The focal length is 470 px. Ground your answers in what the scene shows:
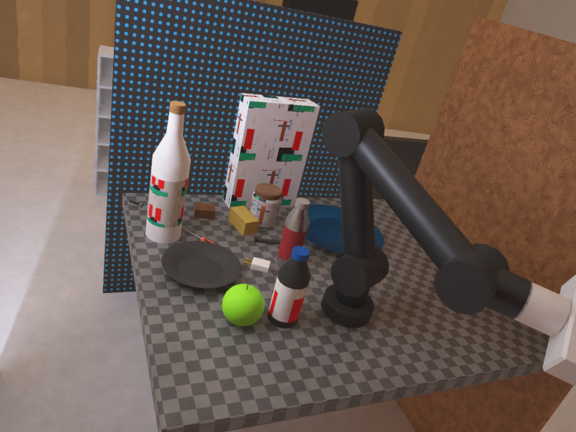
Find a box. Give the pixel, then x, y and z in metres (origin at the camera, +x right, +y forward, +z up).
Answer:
(269, 147), at (-0.046, 1.176, 0.171)

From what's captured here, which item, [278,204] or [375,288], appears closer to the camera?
[375,288]

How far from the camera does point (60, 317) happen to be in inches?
62.19

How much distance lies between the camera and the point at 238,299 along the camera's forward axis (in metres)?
0.821

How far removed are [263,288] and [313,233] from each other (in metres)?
0.278

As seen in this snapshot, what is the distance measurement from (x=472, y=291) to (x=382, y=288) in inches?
16.79

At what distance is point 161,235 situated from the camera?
1.016 metres

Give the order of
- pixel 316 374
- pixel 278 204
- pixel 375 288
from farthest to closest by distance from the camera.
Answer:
pixel 278 204 > pixel 375 288 > pixel 316 374

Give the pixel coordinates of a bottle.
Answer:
(290, 289)

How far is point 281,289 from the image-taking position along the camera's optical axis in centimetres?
84.2

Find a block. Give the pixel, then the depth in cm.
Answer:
(204, 211), 114.4 cm

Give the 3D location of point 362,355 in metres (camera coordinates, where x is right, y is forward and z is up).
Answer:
(0.135, 0.862, -0.253)

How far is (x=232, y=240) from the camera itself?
1.099m

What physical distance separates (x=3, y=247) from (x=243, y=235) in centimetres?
121.2

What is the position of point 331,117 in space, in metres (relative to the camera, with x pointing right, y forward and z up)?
(0.075, 0.819, 0.171)

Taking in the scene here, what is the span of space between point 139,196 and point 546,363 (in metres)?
0.932

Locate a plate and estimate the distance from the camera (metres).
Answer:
[201,264], 0.984 metres

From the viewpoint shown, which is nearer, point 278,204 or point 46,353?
point 278,204

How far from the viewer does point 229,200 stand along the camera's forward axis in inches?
48.00

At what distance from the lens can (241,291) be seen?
834 millimetres

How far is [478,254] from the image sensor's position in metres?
0.666
